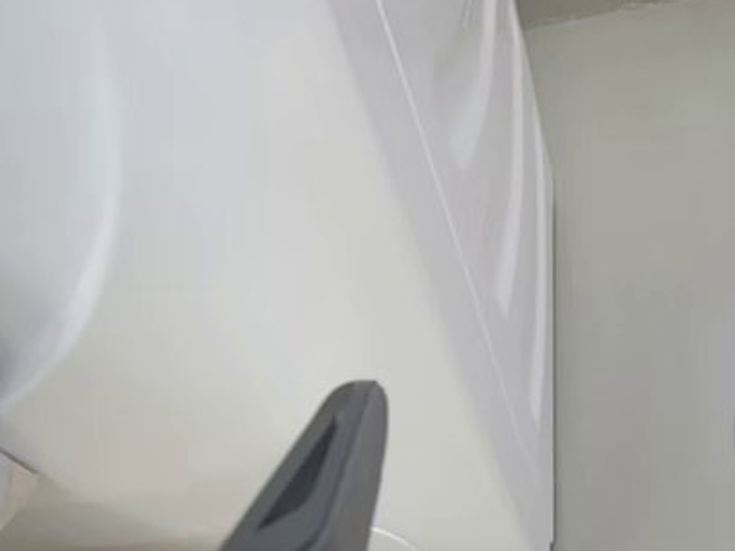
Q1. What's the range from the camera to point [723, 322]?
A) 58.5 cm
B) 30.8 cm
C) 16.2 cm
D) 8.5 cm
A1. A

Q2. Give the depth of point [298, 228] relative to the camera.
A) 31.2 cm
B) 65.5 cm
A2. A

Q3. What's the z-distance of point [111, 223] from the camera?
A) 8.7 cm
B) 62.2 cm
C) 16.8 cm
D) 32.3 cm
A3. D

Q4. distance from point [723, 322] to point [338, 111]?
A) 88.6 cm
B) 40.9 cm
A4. B

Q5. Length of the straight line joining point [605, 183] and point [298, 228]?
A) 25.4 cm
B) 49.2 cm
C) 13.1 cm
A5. B

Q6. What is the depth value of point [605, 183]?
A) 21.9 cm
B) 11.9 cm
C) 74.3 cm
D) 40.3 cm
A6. C

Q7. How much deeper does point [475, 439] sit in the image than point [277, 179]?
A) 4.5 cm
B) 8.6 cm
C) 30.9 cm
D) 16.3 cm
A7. B

